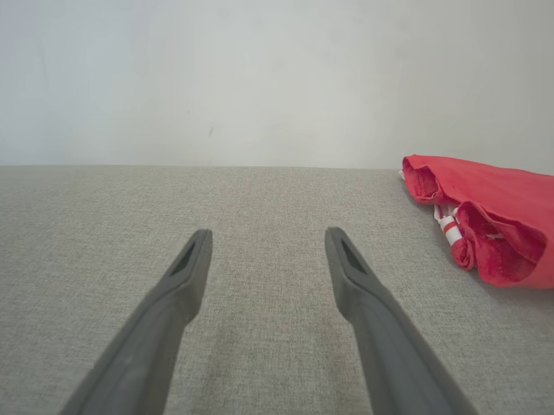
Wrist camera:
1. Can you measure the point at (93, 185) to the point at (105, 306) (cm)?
Taking depth into account, the point at (93, 185) and the point at (105, 306) are 19.1cm apart.
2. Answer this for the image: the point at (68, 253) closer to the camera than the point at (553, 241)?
Nope
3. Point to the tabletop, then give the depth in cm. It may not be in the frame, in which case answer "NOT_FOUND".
(52, 242), 20.6cm
